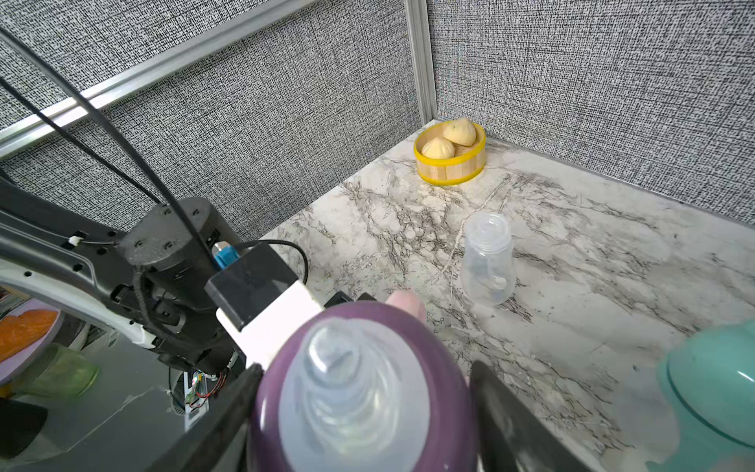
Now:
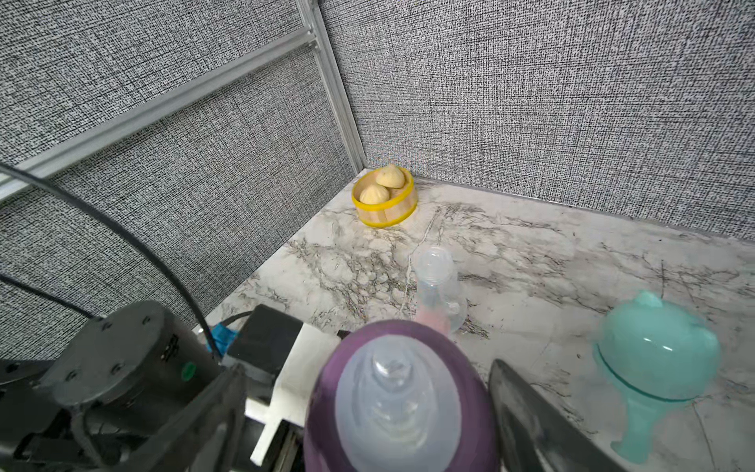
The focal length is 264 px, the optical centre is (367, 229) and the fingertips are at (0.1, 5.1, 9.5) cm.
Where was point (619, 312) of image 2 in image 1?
[711, 337]
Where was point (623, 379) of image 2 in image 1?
[689, 406]
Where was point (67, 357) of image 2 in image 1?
[138, 229]
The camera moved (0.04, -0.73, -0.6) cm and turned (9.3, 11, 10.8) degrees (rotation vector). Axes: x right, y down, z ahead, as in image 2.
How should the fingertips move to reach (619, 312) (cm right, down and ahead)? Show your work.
Match in image 1: (711, 337)
Lens distortion: small, but non-square pixels can throw off triangulation
Depth ≈ 23.2 cm
Right of the camera ≈ 22.2 cm
Down from the camera ≈ 6.9 cm
From the fingertips = (right, down, depth) - fingertips = (22.2, 6.9, 23.2) - (0.1, 5.1, 9.5) = (22.1, 1.8, 13.7) cm
Between the fingers? no
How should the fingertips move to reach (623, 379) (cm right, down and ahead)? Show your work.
Match in image 1: (689, 406)
Lens distortion: small, but non-square pixels can throw off triangulation
Depth ≈ 22.8 cm
Right of the camera ≈ 22.1 cm
Down from the camera ≈ 12.1 cm
From the fingertips = (right, down, depth) - fingertips = (22.1, 12.1, 22.8) - (0.1, 5.1, 9.5) = (22.0, 7.0, 13.3) cm
Between the fingers? no
